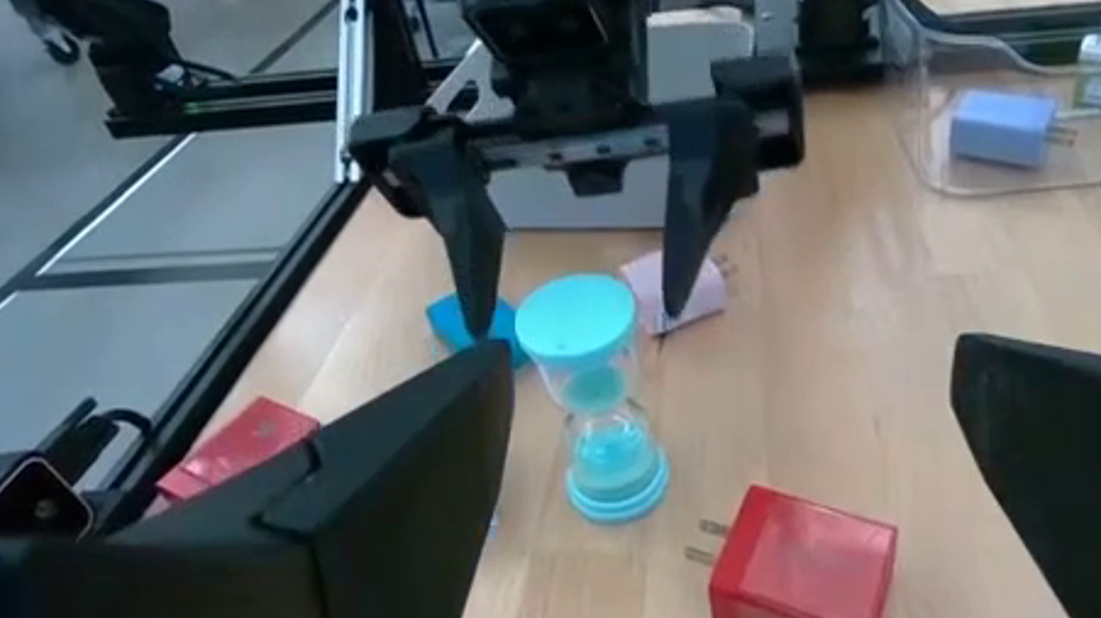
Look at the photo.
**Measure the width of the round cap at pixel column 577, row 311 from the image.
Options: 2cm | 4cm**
4cm

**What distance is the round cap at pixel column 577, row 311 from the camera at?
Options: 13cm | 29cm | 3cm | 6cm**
29cm

